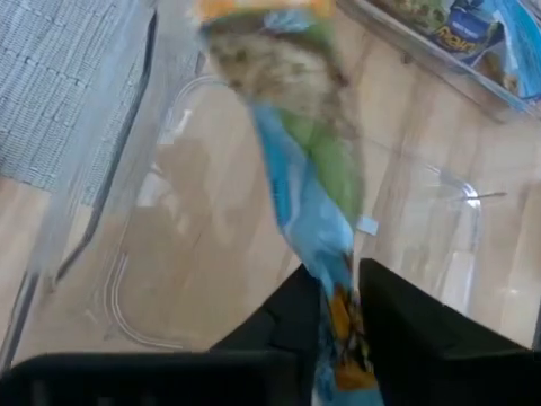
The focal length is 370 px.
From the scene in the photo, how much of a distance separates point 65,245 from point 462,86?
0.282 m

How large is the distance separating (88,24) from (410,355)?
0.199 meters

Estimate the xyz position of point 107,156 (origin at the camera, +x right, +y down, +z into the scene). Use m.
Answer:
(-0.077, -0.022, 0.182)

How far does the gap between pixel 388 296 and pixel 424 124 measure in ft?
0.688

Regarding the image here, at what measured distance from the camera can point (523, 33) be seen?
25.0cm

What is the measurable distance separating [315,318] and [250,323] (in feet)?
0.050

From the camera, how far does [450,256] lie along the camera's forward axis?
25.3 cm

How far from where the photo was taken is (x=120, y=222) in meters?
0.181

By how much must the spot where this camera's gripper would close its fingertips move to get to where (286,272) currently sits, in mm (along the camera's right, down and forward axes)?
(-10, 19, 100)

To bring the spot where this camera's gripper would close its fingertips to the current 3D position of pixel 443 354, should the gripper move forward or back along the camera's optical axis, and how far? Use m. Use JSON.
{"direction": "back", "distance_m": 0.054}

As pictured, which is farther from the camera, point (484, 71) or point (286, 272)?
point (484, 71)

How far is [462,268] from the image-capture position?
257 mm

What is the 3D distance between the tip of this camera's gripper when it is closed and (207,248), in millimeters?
100

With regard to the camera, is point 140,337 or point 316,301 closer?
point 316,301

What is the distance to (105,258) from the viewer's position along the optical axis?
178 millimetres

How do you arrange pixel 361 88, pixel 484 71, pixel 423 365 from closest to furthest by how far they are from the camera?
1. pixel 423 365
2. pixel 361 88
3. pixel 484 71

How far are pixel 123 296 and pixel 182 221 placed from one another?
44mm

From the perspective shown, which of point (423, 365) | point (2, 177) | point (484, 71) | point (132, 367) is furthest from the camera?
point (484, 71)

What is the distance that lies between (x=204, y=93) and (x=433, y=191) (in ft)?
0.552

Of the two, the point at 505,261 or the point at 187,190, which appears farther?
the point at 505,261

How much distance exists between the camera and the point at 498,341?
57 millimetres

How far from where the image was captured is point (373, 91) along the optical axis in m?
0.240

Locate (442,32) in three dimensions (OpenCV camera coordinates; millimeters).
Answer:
(116, -116, 237)

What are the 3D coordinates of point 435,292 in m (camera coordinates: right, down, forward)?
(0.116, 0.063, 0.246)

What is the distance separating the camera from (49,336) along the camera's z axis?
16.8 cm

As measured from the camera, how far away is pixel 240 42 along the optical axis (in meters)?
0.203

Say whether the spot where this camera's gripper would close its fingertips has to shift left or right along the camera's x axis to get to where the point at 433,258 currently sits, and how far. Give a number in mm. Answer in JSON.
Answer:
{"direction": "right", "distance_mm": 95}
